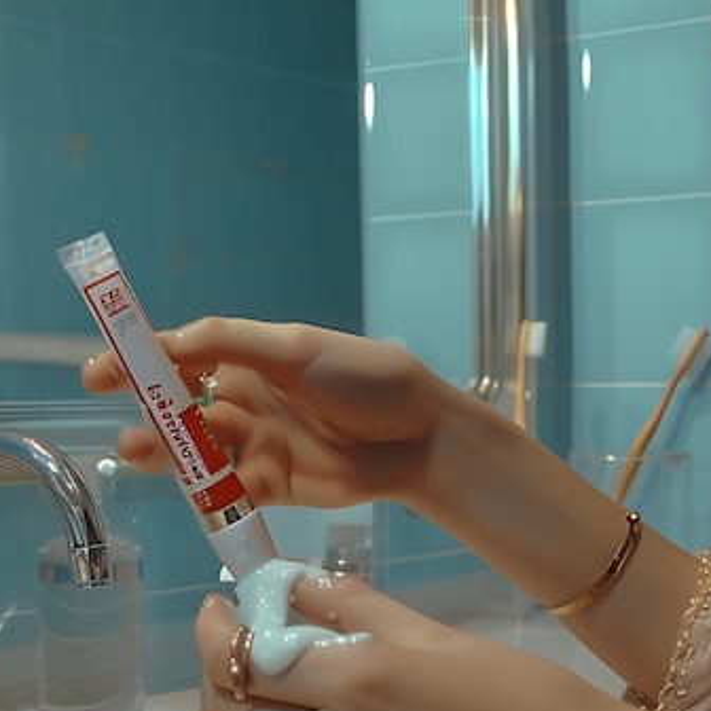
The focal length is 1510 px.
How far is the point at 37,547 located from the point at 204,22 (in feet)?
1.23

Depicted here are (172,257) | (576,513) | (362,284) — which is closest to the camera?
(576,513)

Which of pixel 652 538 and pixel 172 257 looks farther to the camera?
pixel 172 257

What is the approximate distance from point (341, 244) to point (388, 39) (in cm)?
19

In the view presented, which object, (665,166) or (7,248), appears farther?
(665,166)

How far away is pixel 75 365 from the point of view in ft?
3.03

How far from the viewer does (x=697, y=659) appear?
0.68 m

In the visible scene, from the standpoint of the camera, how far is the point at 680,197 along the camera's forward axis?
4.27ft

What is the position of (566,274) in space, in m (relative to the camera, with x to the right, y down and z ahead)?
(0.19, -0.07, 1.36)

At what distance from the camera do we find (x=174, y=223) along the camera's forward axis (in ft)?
3.27

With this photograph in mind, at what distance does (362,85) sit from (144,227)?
297mm

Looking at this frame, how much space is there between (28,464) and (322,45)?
0.56m

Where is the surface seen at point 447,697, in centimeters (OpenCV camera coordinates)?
(3, 11, 49)

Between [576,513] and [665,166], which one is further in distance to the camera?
[665,166]

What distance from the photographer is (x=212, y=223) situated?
3.37 feet

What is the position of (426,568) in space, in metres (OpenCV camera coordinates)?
(0.06, 0.17, 1.23)

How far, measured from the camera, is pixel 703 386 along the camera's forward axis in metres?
1.29

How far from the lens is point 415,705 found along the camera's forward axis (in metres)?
0.49

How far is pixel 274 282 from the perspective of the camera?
1074 millimetres

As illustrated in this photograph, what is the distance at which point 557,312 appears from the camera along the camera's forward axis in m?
1.36

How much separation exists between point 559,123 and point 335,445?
713mm

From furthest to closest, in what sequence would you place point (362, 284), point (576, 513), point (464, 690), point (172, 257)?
point (362, 284) > point (172, 257) > point (576, 513) > point (464, 690)

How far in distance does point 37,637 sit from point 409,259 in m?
0.49
